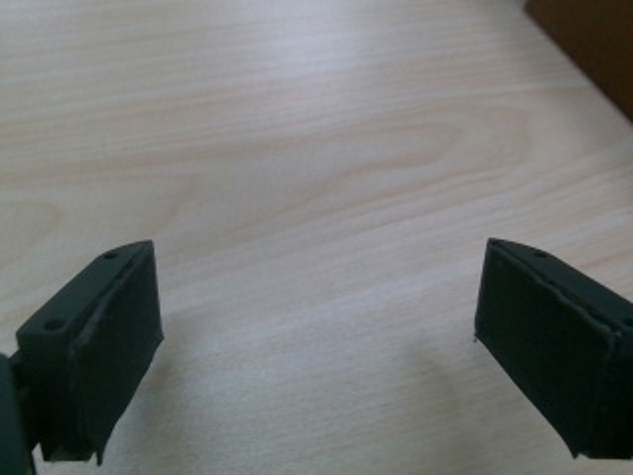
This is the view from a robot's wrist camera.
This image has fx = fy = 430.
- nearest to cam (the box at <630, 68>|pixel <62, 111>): pixel <62, 111>
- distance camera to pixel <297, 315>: 120 millimeters
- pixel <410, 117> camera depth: 163 millimeters
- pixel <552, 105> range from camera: 175 millimeters
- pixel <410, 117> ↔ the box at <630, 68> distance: 84 millimeters
